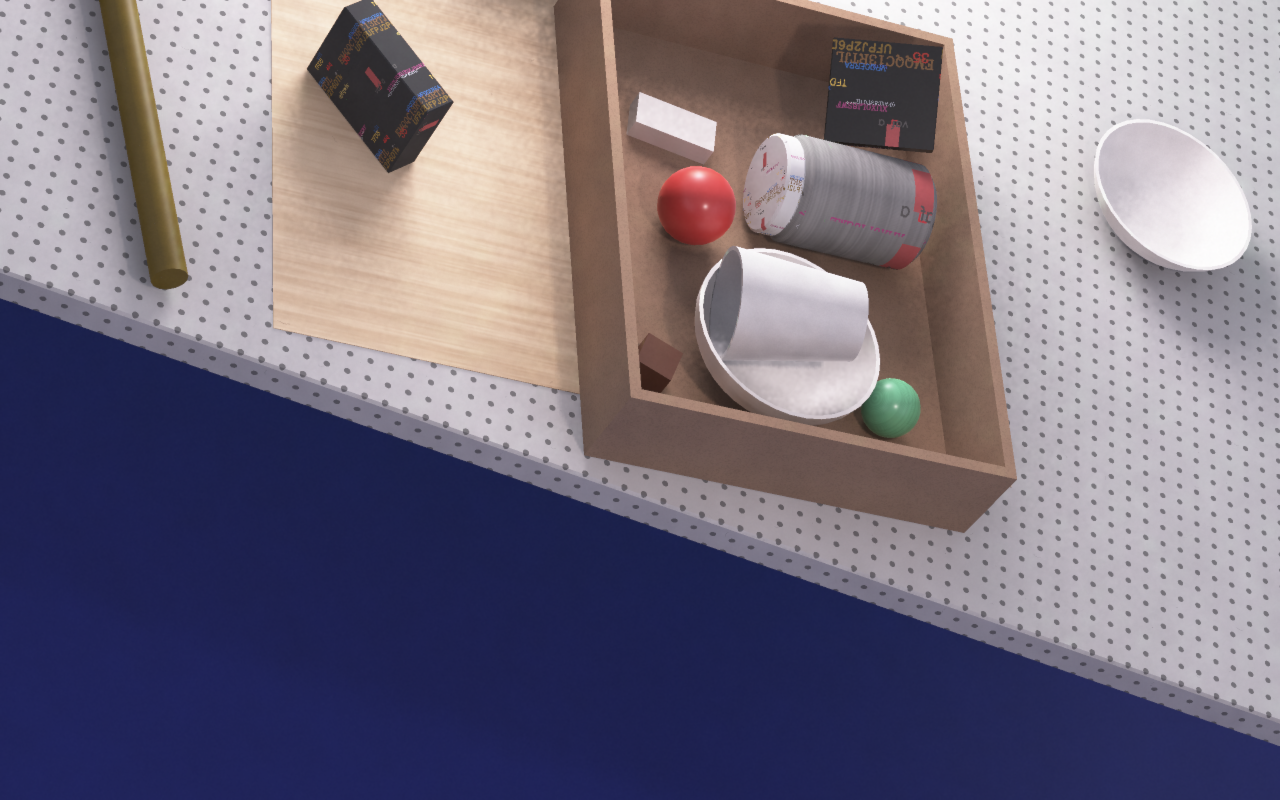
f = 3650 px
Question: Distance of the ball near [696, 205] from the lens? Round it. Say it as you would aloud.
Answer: Two hundred sixty centimetres.

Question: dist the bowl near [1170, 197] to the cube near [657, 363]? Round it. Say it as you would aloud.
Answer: Fifty-seven centimetres.

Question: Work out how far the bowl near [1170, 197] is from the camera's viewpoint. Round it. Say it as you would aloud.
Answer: Two hundred ninety centimetres.

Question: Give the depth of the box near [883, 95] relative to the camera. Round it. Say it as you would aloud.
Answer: Two hundred sixty-seven centimetres.

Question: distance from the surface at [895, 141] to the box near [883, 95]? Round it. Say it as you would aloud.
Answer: Three centimetres.

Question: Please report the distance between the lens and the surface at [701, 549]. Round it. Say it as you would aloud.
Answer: Three hundred thirty-one centimetres.

